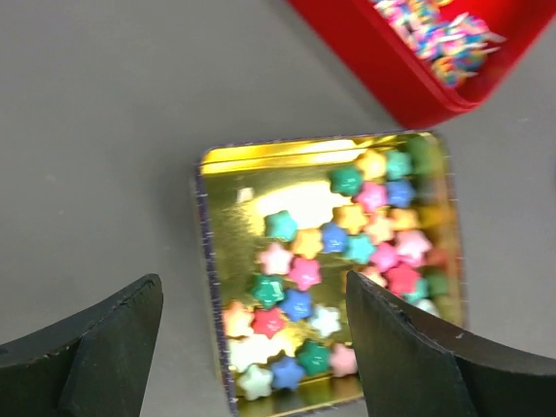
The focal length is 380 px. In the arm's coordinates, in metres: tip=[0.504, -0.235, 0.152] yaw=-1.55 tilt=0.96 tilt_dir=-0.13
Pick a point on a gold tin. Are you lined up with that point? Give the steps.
Gold tin: pixel (250, 182)
Spot straight below the gripper: (218, 273)
Gap right in the image ≈ 0.023 m
Gap up in the image ≈ 0.066 m
Image right, in the arm's axes = (cos(yaw), sin(yaw)) = (cos(-1.55), sin(-1.55)) = (0.021, -1.000)
Image up, in the arm's axes = (-sin(yaw), cos(yaw)) = (1.000, 0.021)
Move = gap right * image right + gap up * image up = 0.023 * (0.021, -1.000) + 0.066 * (1.000, 0.021) = (0.066, -0.022) m
Target = tip + move = (0.504, -0.235) + (0.066, -0.022) = (0.570, -0.257) m
Length of the move = sqrt(0.066^2 + (-0.022)^2) = 0.070 m
Lined up (within 0.02 m)? 0.070 >= 0.02, so no
